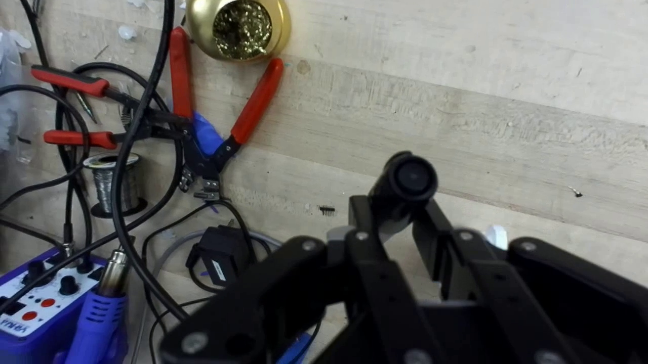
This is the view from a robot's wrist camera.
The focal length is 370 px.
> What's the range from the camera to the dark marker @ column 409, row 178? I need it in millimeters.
143mm.
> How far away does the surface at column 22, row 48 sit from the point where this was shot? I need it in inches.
15.4in.
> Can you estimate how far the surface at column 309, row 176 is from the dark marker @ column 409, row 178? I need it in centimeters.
22.3cm.
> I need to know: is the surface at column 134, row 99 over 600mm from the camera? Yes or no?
No.
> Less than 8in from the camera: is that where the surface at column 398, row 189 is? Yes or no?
Yes.
